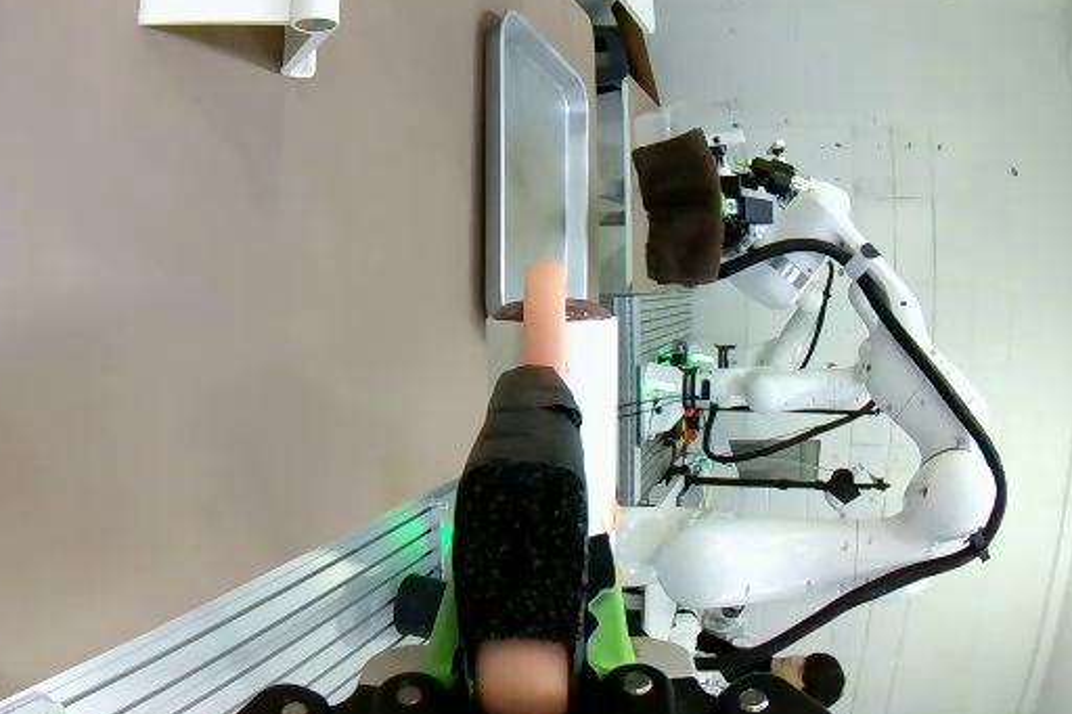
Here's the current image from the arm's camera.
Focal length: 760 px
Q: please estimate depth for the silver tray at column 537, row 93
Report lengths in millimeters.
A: 891
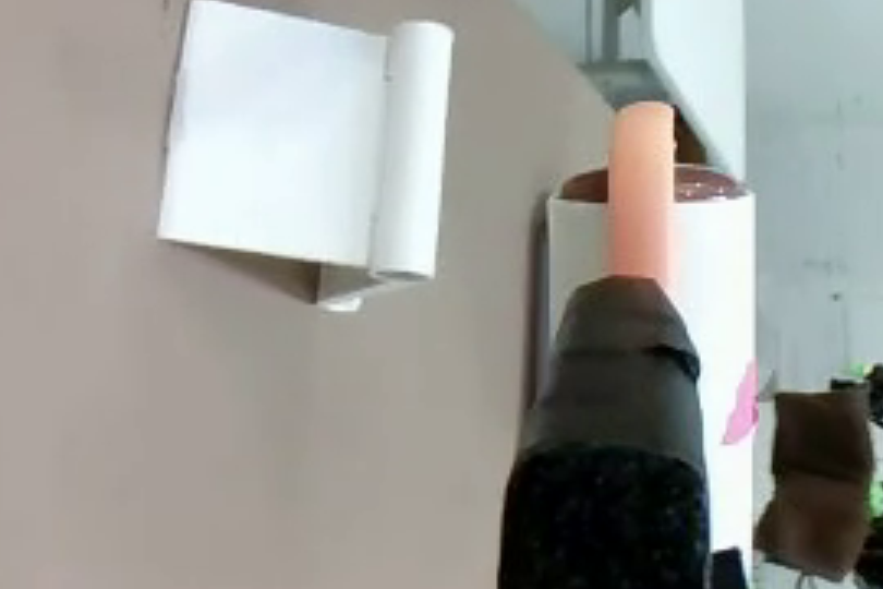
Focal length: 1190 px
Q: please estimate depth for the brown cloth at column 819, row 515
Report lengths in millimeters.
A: 904
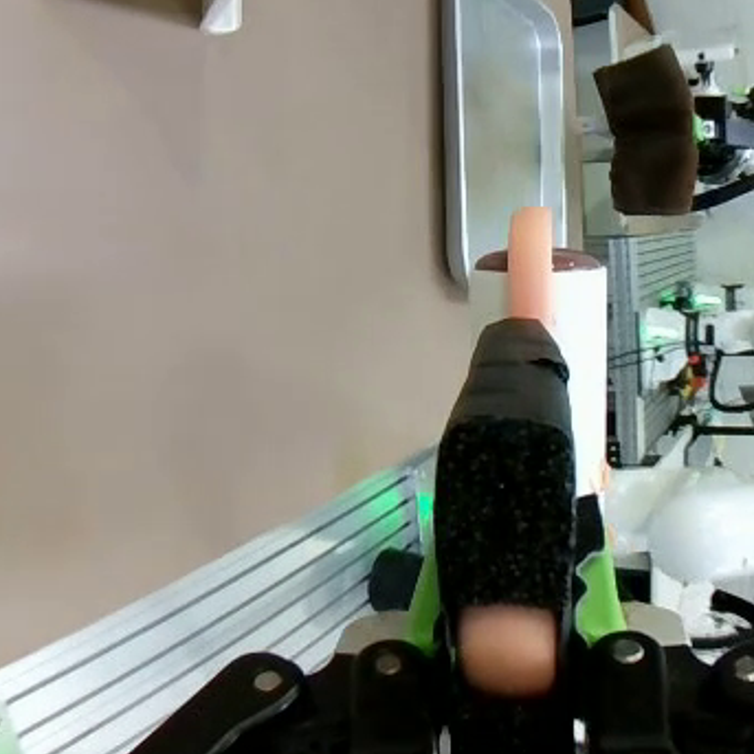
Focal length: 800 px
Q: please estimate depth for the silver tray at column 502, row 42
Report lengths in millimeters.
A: 872
